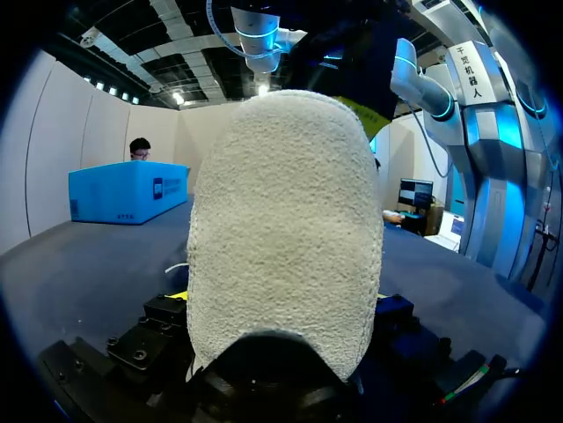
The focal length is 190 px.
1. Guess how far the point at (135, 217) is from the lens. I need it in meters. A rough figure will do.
0.32 meters.
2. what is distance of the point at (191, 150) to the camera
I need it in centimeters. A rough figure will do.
228 centimeters.
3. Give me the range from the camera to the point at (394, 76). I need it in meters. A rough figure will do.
0.30 meters.
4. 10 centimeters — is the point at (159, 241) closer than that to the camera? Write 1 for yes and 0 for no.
0
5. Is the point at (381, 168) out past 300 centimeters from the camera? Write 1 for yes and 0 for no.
0
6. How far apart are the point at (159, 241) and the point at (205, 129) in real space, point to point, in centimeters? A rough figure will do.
246 centimeters.
